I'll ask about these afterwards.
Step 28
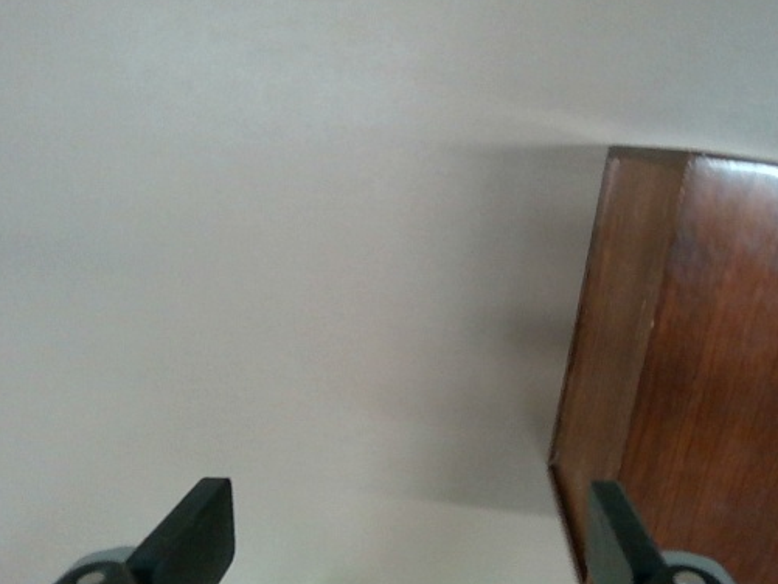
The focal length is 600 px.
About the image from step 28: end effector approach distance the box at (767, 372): 240 millimetres
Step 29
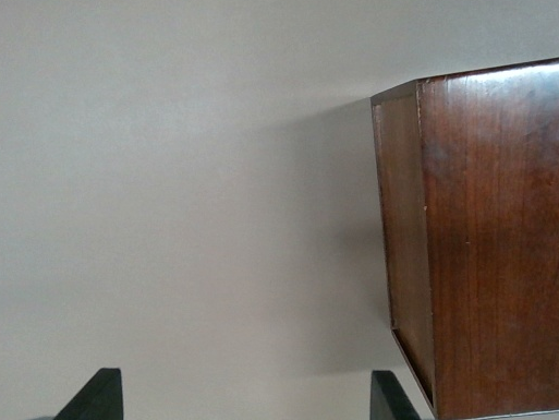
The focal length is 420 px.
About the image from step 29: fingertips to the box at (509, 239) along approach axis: 229 millimetres
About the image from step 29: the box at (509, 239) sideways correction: right: 229 millimetres
